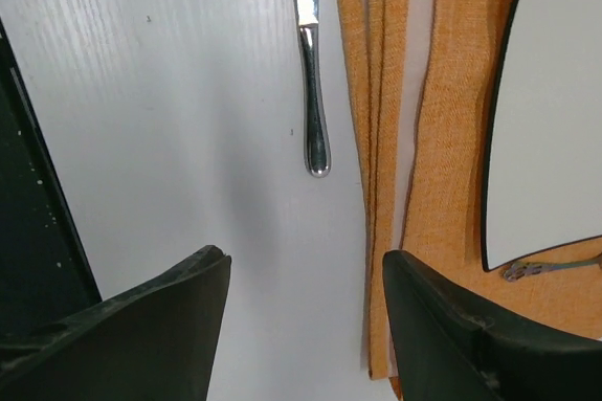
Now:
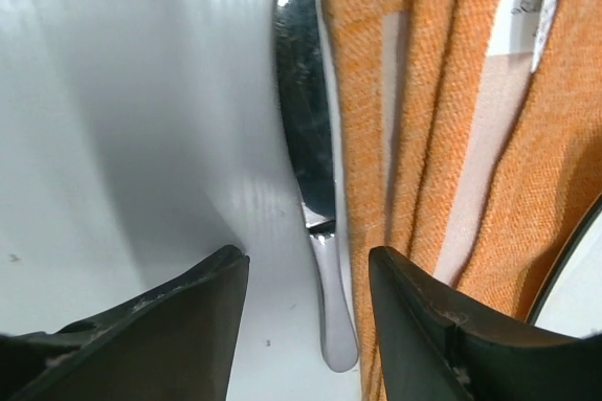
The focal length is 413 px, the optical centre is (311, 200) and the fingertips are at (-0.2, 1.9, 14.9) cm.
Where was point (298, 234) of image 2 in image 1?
[293, 29]
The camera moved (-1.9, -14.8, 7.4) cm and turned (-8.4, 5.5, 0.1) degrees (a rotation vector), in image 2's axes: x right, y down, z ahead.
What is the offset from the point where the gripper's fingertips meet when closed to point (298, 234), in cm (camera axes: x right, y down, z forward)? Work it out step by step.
Match in image 1: (293, 29)
Lens distortion: small
With the camera's turn undone = (293, 29) rotated by (8.4, -5.5, -0.1) degrees = (250, -49)
Shift in y = -49 − 234 = -283 px
Pixels from centre = -49 − 200 = -249 px
Depth = (focal length × move down − pixels from centre × move ahead) / shift = (413 × (-14.8) − (-249) × 7.4) / (-283) = (-6112.4 − (-1842.6)) / (-283) = -4269.8 / (-283) = 15.1 cm
Right of the camera = (x − centre x) × depth / focal length = (298 − 311) × 15.1 / 413 = -0.5 cm
Down from the camera = (y − centre y) × depth / focal length = (234 − 200) × 15.1 / 413 = 1.2 cm
Offset = (right, down, depth) − fingertips = (-0.5, 1.2, 15.1) − (-0.2, 1.9, 14.9) = (-0.3, -0.7, 0.2) cm
Would closing now pinch that exact spot? maybe
